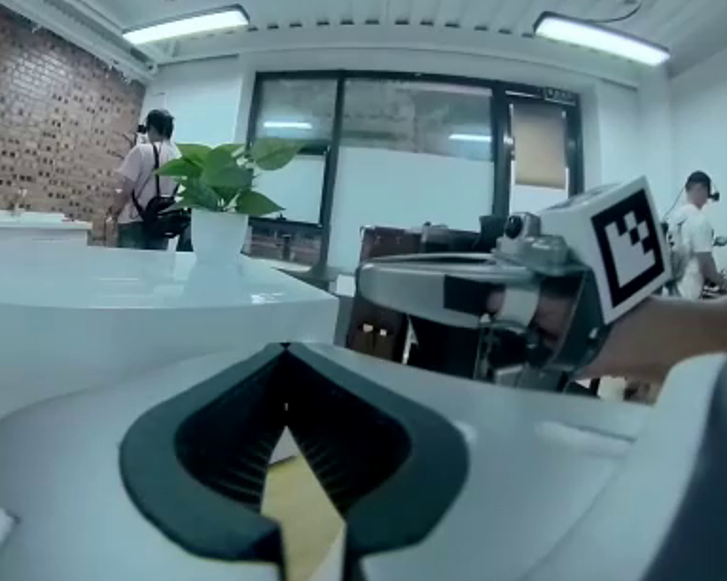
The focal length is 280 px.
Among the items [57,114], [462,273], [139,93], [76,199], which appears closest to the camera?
[462,273]

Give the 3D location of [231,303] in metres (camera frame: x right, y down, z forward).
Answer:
(-0.137, 0.019, 0.287)

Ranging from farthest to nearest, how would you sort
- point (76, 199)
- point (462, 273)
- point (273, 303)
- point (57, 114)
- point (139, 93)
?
1. point (139, 93)
2. point (76, 199)
3. point (57, 114)
4. point (273, 303)
5. point (462, 273)

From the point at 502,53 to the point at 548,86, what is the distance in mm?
729

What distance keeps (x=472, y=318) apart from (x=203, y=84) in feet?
11.108

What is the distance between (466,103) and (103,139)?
151.15 inches

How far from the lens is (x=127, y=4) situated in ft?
3.670

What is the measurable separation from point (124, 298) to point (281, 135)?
2.920 metres

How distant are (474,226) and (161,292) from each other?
2.911 m

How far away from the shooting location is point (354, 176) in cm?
268.8

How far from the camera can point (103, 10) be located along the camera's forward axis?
0.951 m

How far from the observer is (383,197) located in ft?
8.976

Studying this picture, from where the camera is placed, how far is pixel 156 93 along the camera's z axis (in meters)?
2.143

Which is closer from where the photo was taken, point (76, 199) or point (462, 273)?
point (462, 273)

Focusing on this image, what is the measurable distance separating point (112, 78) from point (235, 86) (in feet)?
4.614

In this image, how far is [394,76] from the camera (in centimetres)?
242.8

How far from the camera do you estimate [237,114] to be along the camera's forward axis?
2252 mm

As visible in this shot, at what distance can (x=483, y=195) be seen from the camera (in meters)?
2.726

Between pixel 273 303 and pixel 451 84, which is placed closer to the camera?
pixel 273 303

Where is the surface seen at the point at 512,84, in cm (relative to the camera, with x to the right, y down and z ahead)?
(168.0, -199.4, 242.5)

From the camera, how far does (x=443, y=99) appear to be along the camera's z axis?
2.497m

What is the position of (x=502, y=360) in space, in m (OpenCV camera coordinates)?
(0.097, 0.051, 0.204)
